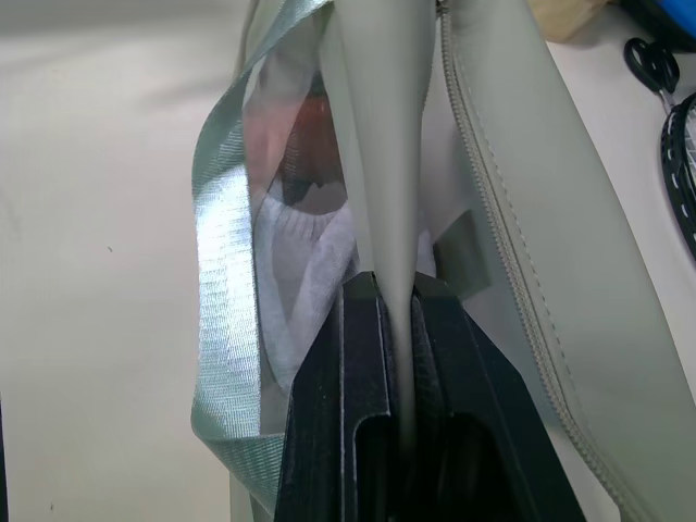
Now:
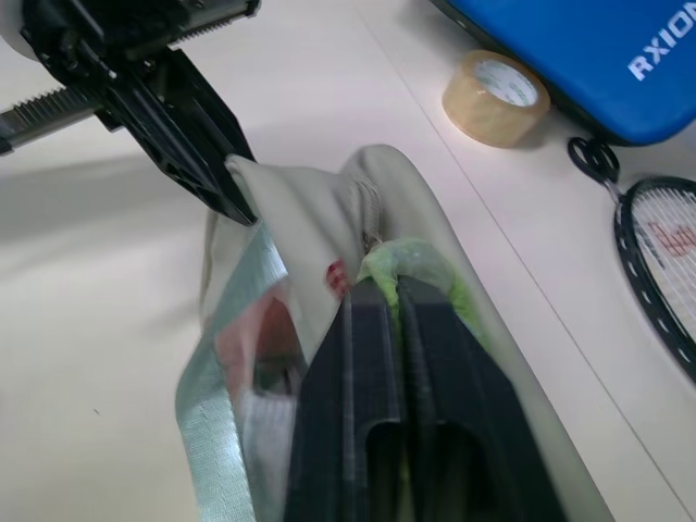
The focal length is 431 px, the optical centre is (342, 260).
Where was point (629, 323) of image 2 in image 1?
[660, 235]
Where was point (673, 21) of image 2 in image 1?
out of view
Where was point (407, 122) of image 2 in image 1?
hidden
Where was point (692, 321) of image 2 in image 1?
out of view
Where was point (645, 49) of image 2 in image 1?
out of view
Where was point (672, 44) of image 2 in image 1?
out of view
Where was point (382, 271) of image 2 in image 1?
moved
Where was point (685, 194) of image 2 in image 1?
out of view
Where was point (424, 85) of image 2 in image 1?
out of view
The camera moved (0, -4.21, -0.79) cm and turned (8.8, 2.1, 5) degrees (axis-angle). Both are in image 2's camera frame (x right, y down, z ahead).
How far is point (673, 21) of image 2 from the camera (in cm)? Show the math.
Match in image 1: out of view, so can't triangulate
Depth by eye ≈ 39.8 cm
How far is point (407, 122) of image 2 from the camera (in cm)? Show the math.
Match in image 1: hidden, so can't triangulate
Depth by eye ≈ 43.4 cm
